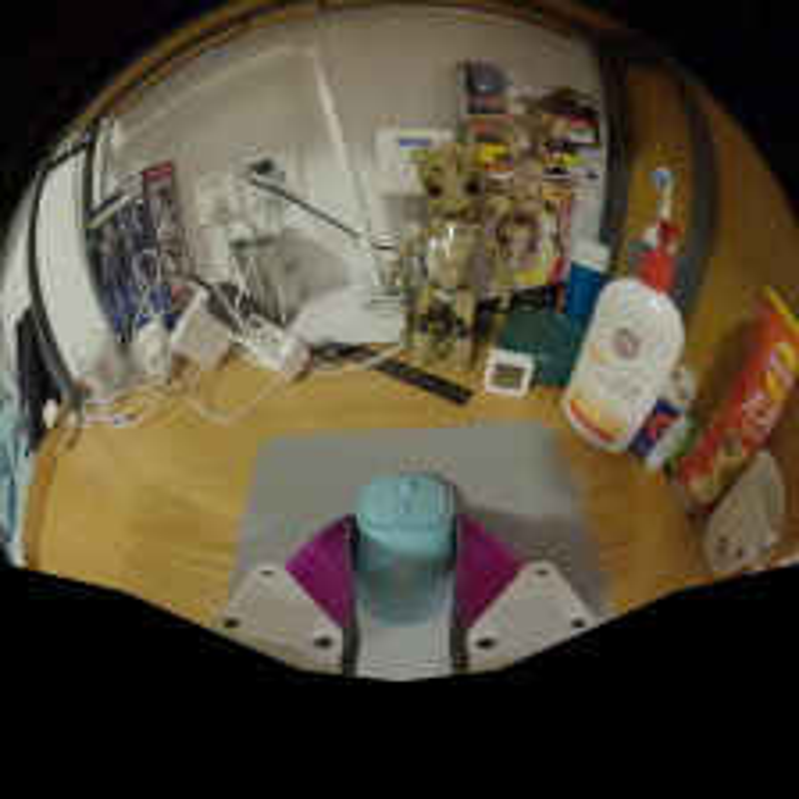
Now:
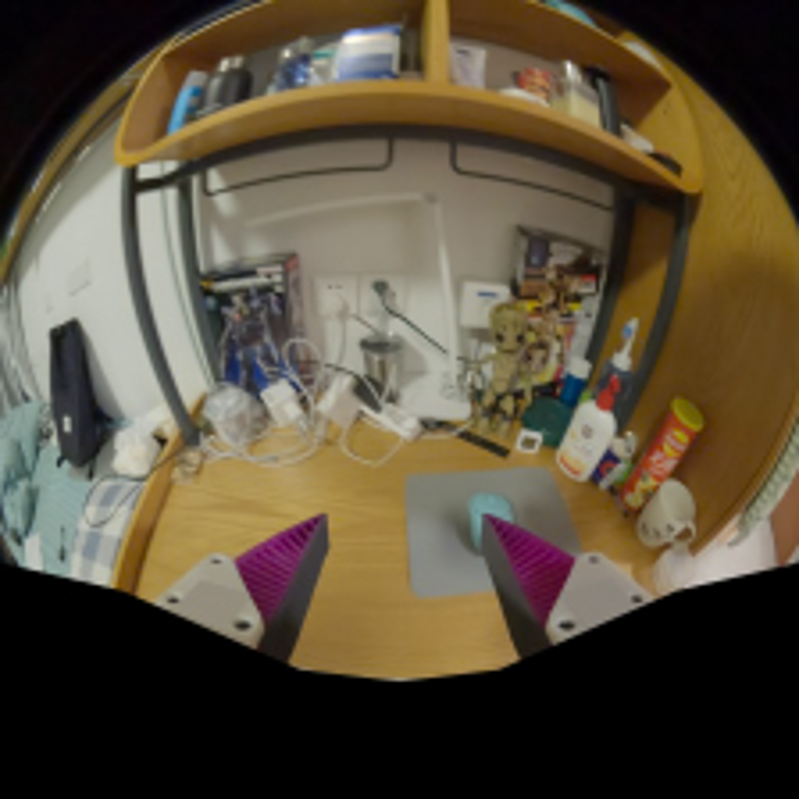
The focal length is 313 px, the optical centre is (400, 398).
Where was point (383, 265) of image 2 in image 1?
[267, 145]
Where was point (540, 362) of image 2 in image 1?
[525, 248]
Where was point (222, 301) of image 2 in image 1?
[99, 237]
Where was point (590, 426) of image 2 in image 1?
[631, 331]
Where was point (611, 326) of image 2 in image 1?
[631, 203]
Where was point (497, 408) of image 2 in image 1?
[445, 315]
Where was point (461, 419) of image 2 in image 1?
[387, 341]
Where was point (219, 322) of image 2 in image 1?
[98, 263]
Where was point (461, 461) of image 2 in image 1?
[373, 413]
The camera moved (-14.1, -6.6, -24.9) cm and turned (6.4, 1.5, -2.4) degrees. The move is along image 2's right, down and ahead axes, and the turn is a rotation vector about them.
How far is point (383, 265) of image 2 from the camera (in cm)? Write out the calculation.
In image 1: (267, 145)
Lens distortion: too large to triangulate
Depth by eye ≈ 55.8 cm
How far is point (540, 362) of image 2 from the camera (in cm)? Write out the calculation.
In image 1: (525, 248)
Lens distortion: too large to triangulate
Depth by eye ≈ 61.0 cm
